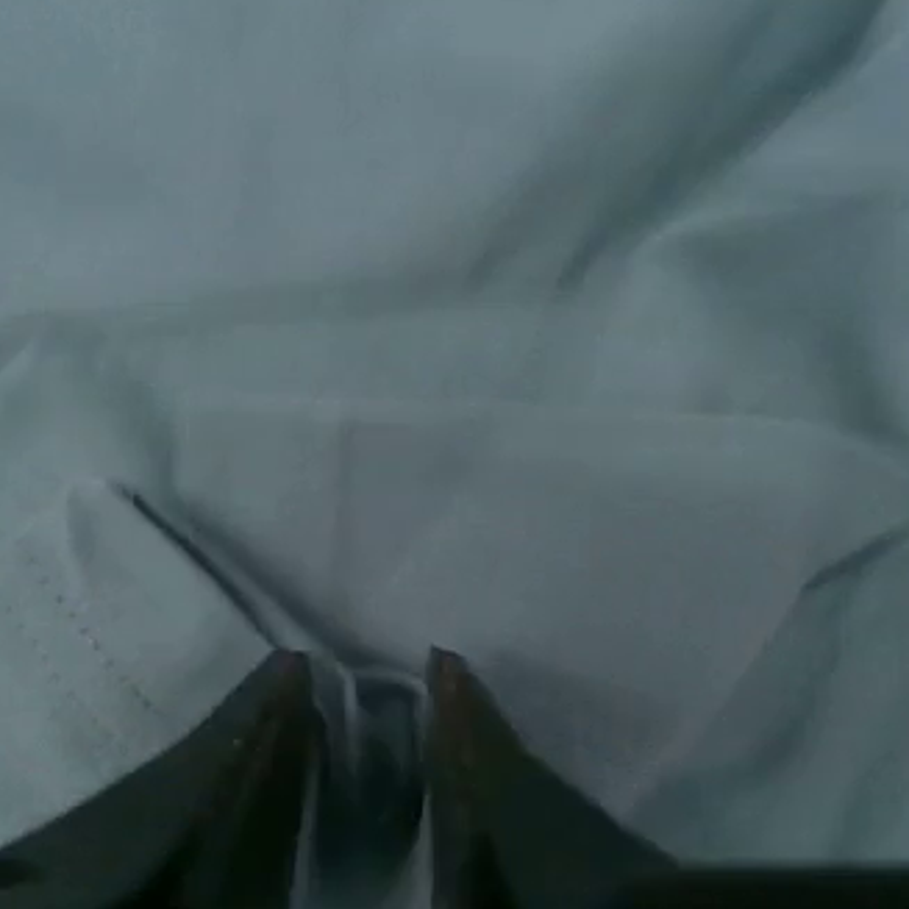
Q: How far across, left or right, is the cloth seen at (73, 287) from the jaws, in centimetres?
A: left: 6.7 cm
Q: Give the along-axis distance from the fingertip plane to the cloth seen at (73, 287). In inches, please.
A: 4.3 in
